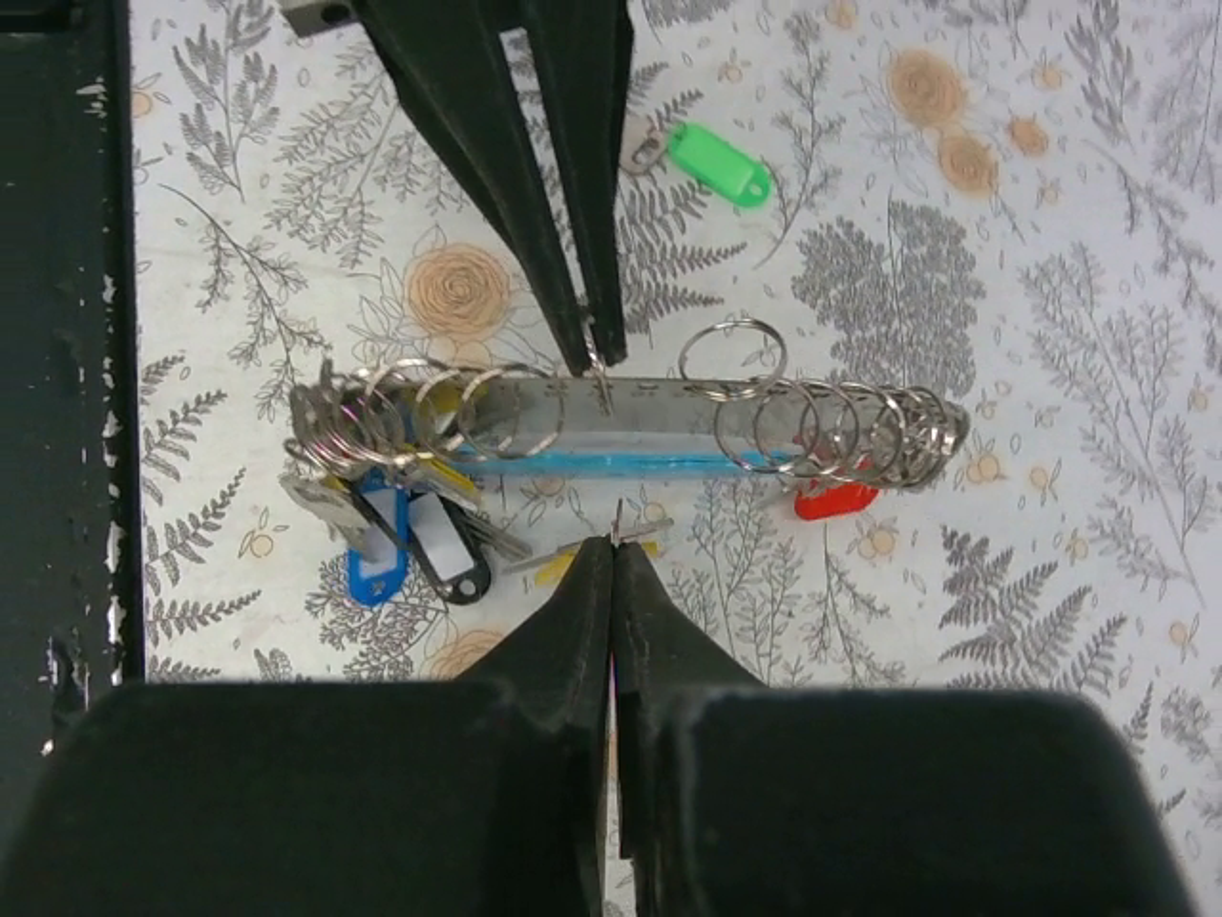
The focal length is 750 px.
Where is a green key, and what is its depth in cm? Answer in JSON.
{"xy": [697, 151], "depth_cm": 30.8}
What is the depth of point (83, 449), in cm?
24.9
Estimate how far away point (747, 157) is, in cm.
31.3
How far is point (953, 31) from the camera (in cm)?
35.1
